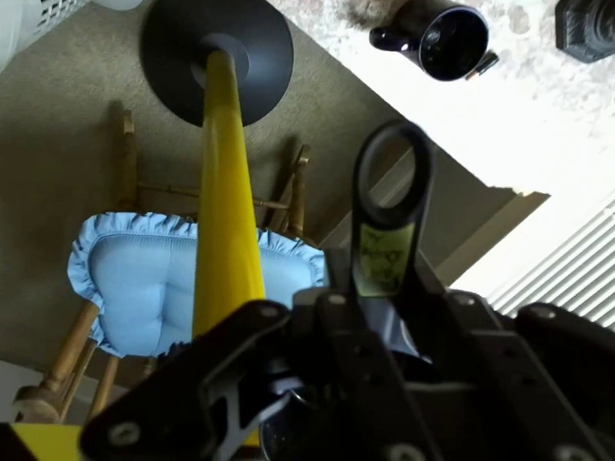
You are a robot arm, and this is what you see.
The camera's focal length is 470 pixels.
Operator: How far are the spot at pixel 90,139 and the label at 384,257 from each other? In centimeters, please. Return JSON.
Robot: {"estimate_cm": 118.5}
Operator: Find the real distance, not the image one, between the spot at pixel 451,36 and the ruffled cloth cushion at 145,275. In centimeters, please. Return JSON.
Robot: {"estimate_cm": 65.1}
Operator: Checking: how far is the spot at pixel 90,139 from my camera right now? In centimeters, please. Return JSON.
Robot: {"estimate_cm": 115.8}
